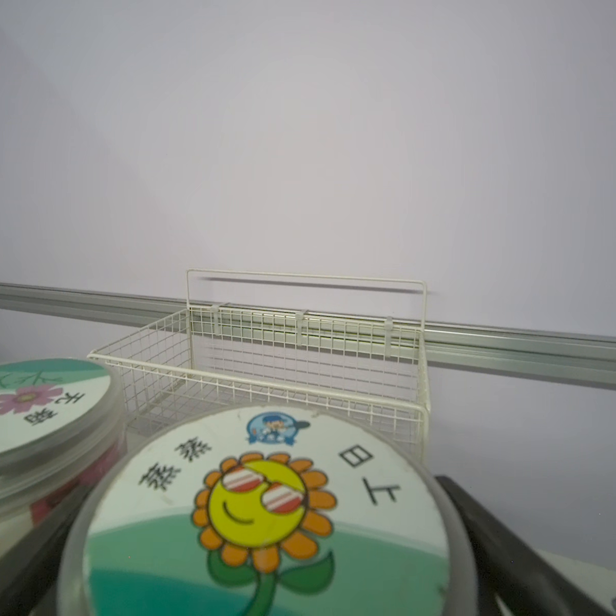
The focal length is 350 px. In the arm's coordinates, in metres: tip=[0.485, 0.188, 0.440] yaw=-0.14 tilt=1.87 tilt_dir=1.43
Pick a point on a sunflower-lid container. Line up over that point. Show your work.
Sunflower-lid container: at (266, 512)
Going straight down, the gripper lands at: (264, 497)
Gap right in the image ≈ 0.000 m
Gap up in the image ≈ -0.024 m
Image right, in the arm's axes = (cos(yaw), sin(yaw)) = (cos(-0.14), sin(-0.14)) = (0.990, -0.140)
Image up, in the arm's axes = (-sin(yaw), cos(yaw)) = (0.140, 0.990)
Move = gap right * image right + gap up * image up = 0.000 * (0.990, -0.140) + (-0.024) * (0.140, 0.990) = (-0.003, -0.024) m
Target = tip + move = (0.485, 0.188) + (-0.003, -0.024) = (0.482, 0.164) m
Length of the move = sqrt((-0.003)^2 + (-0.024)^2) = 0.024 m
Lined up before moving (within 0.02 m)? 0.024 >= 0.02, so no
